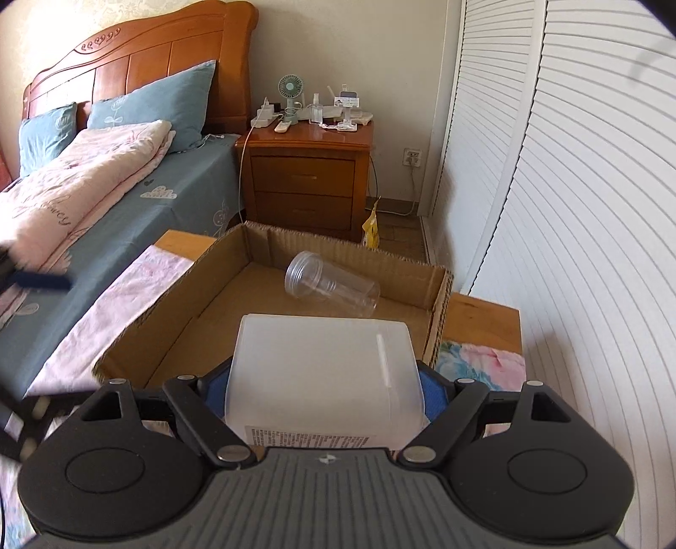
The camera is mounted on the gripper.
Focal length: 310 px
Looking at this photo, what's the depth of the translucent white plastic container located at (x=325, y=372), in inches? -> Its depth is about 4.5 in.
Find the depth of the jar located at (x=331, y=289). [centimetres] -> The jar located at (x=331, y=289) sits about 32.6 cm away.
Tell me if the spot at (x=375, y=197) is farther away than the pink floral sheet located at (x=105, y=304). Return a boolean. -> True
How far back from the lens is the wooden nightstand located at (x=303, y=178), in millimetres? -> 1066 mm or so.
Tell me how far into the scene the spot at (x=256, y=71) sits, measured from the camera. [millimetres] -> It's 1099 mm away.
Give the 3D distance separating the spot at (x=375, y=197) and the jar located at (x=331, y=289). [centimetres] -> Best guess: 128.4 cm.
